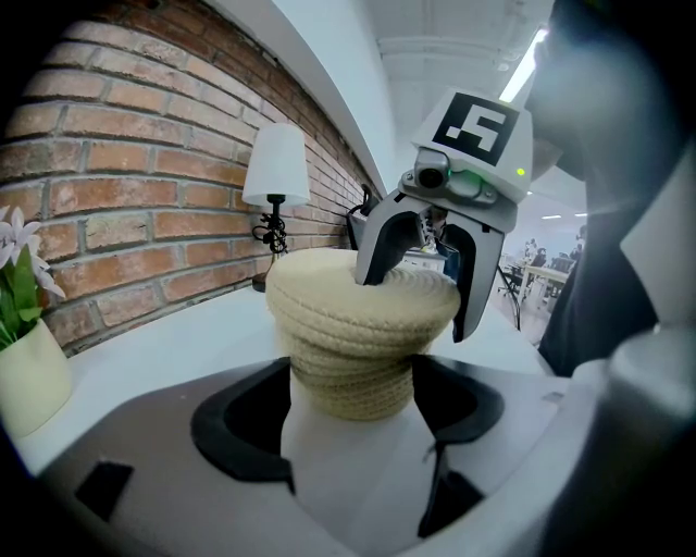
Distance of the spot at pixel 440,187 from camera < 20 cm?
Yes.
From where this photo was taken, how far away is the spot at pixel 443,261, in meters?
1.506 m.
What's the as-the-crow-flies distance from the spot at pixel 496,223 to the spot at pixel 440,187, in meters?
0.060 m.
